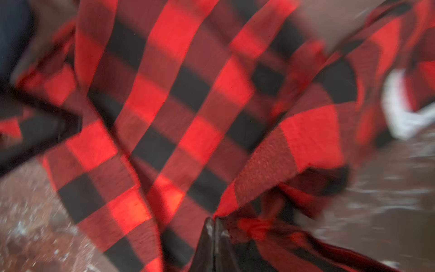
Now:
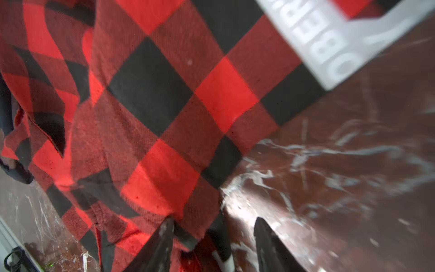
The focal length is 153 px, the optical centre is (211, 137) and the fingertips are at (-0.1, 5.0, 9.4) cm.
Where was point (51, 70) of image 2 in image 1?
[154, 62]
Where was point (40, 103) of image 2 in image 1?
[103, 79]
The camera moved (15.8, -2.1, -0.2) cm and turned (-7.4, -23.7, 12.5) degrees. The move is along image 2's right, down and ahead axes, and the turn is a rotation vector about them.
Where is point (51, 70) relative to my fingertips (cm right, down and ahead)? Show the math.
In image 1: (154, 62)
Lens distortion: small
Without the rotation = (154, 62) rotated by (7.4, 23.7, -12.5) degrees = (201, 51)
Parallax in x = 201 - 51 = 150 px
Pixels from centre = 201 - 211 = -10 px
Depth = (focal length * move right - pixels from centre * move ahead) / parallax = (153 * 15.8 - (-10) * (-0.2)) / 150 = (2417.4 - 2) / 150 = 2415.4 / 150 = 16.1 cm
Right of the camera: about -16.9 cm
Down from the camera: about -6.6 cm
From the fingertips = (right, down, depth) - fingertips = (-16.9, -6.6, 16.1) - (-0.1, 5.0, 9.4) = (-16.8, -11.6, 6.7) cm
Between the fingers? no
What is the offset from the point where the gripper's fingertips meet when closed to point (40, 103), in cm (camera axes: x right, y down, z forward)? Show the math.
In image 1: (103, 79)
Lens distortion: small
Without the rotation = (103, 79) rotated by (7.4, 23.7, -12.5) degrees = (167, 84)
Parallax in x = 167 - 40 = 127 px
Pixels from centre = 167 - 211 = -44 px
Depth = (focal length * move right - pixels from centre * move ahead) / parallax = (153 * 15.8 - (-44) * (-0.2)) / 127 = (2417.4 - 8.8) / 127 = 2408.6 / 127 = 19.0 cm
Right of the camera: about -21.3 cm
Down from the camera: about -4.0 cm
From the fingertips = (right, down, depth) - fingertips = (-21.3, -4.0, 19.0) - (-0.1, 5.0, 9.4) = (-21.2, -9.0, 9.6) cm
Between the fingers? no
